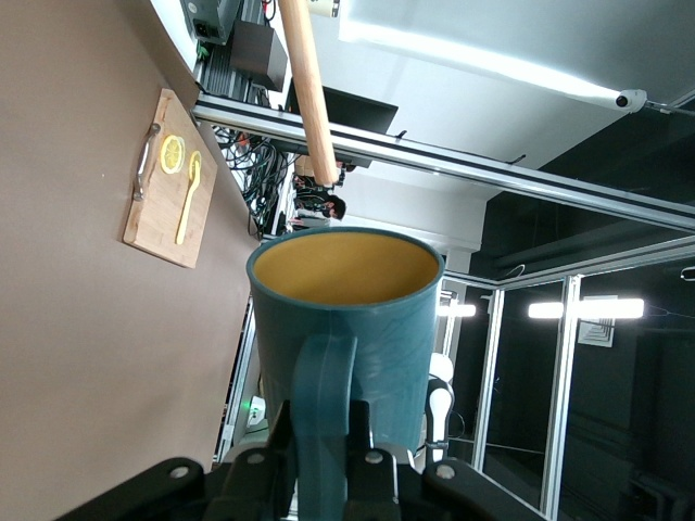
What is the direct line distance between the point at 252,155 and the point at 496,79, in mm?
2547 millimetres.

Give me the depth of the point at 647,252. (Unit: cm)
111.0 centimetres.

